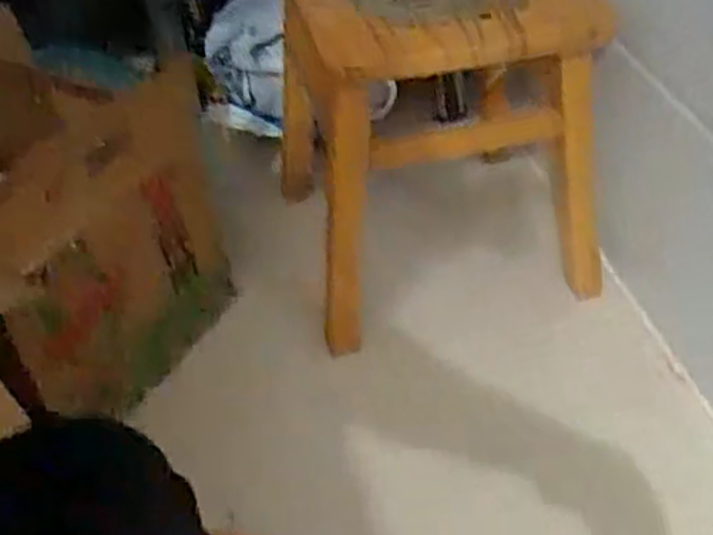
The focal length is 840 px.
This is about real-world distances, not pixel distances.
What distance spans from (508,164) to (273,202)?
1.147 feet

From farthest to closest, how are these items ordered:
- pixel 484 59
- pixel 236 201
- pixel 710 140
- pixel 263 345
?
pixel 236 201
pixel 263 345
pixel 710 140
pixel 484 59

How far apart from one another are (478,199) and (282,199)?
287 mm

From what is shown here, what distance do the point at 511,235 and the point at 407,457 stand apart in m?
0.330

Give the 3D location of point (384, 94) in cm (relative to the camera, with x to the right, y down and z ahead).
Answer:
(3.9, -23.7, 114.3)

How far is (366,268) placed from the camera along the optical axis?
1.064 m

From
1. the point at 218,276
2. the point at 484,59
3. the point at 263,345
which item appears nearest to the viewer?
the point at 484,59

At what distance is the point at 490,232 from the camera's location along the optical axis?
43.36 inches

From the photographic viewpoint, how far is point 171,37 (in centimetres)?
157.8

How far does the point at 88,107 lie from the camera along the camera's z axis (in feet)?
3.065

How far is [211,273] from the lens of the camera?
959mm

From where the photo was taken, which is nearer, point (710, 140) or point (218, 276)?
point (710, 140)

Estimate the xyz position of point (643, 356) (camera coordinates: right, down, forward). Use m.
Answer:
(0.323, 0.101, 0.917)

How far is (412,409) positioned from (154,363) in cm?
27.9

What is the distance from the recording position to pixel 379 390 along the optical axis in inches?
37.70

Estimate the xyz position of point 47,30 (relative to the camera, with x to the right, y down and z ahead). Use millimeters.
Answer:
(-437, -340, 1253)

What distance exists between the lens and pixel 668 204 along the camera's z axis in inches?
36.76

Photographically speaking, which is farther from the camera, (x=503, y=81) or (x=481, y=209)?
(x=481, y=209)

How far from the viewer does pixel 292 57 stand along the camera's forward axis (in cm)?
108.3

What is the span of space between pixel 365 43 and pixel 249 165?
331mm

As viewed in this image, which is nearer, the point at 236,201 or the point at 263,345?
the point at 263,345

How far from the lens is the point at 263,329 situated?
1.101 m

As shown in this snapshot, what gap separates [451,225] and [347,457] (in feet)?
1.262
